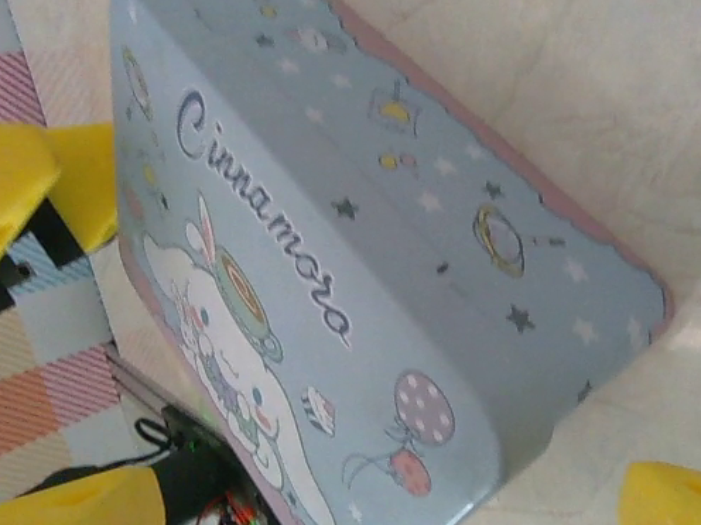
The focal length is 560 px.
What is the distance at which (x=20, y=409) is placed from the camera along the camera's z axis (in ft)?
2.179

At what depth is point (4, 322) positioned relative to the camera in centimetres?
64.9

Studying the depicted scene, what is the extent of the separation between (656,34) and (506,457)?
0.101 m

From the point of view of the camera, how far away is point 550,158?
0.155 metres

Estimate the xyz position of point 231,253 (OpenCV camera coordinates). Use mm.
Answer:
(-33, -2, 156)

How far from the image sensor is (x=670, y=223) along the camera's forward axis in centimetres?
13.4

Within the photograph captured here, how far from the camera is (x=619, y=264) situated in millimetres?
138

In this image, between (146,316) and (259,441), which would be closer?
(259,441)

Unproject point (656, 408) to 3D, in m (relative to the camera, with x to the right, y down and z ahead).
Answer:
(0.086, 0.041, 0.150)

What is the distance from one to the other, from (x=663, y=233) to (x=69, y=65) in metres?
0.481

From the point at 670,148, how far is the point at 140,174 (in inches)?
6.36

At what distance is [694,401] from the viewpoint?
140 mm

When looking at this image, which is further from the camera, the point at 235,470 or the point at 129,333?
the point at 129,333

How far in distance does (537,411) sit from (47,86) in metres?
0.582

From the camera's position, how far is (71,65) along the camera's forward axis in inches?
18.43

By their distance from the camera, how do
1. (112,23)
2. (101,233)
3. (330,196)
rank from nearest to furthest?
(330,196), (112,23), (101,233)

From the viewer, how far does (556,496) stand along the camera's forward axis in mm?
188

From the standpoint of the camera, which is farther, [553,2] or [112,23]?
[112,23]

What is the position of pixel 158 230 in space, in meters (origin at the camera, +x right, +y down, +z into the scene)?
(-0.066, -0.011, 0.196)

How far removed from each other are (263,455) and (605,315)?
4.71 inches

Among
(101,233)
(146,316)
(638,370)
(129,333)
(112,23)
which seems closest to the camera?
(638,370)

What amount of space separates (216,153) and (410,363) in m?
0.076

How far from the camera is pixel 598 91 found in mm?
139
